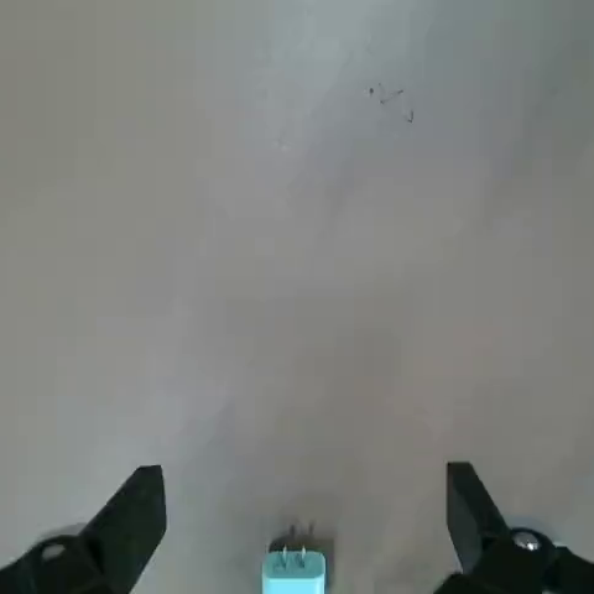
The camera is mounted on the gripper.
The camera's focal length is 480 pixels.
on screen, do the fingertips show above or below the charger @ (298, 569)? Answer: In the image, the fingertips are above the charger @ (298, 569).
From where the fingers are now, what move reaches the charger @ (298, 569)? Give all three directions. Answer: Roughly 1.7 centimetres to the left, 14.7 centimetres down and 15.0 centimetres forward.
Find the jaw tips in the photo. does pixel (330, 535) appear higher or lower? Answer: Pixel (330, 535) is lower in the photo.
